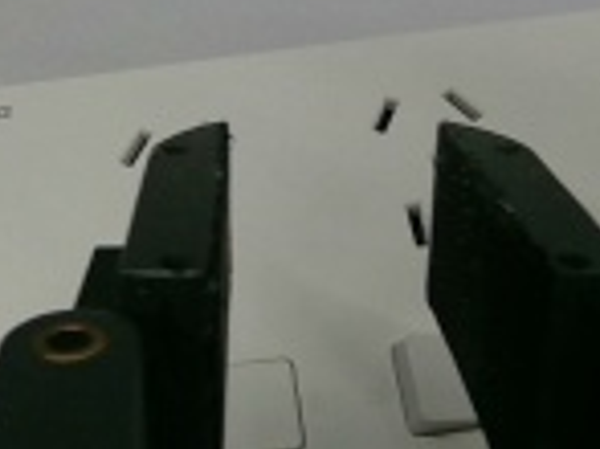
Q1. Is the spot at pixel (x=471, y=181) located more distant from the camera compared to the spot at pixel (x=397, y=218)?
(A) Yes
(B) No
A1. B

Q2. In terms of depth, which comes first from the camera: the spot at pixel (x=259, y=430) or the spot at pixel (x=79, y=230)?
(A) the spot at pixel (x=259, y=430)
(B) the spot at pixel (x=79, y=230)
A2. A

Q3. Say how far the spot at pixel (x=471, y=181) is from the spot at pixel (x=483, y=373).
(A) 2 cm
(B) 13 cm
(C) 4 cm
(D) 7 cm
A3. A

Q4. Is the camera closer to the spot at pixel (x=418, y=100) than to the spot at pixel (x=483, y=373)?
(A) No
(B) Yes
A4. A

